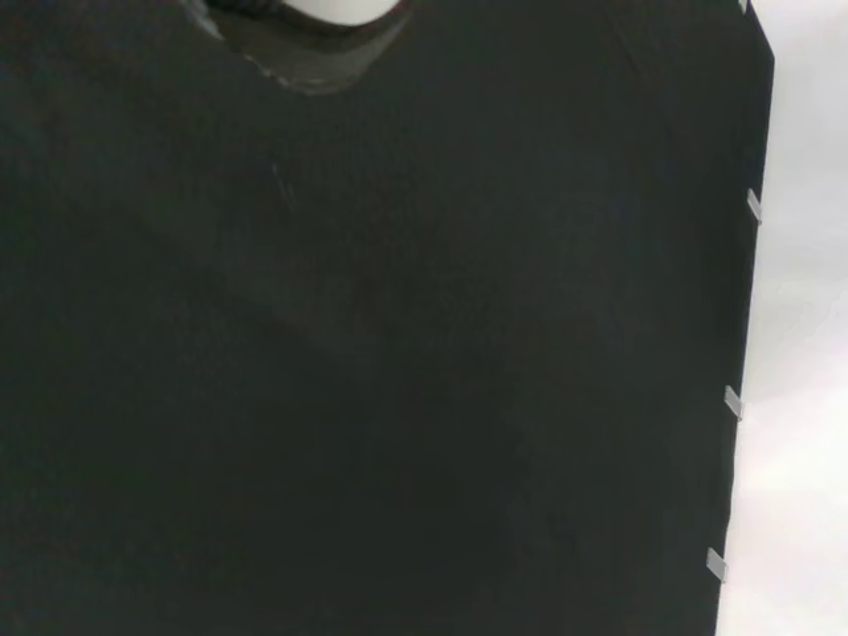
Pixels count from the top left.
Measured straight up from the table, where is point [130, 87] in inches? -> 0.0 in.
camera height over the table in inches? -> 11.8 in.
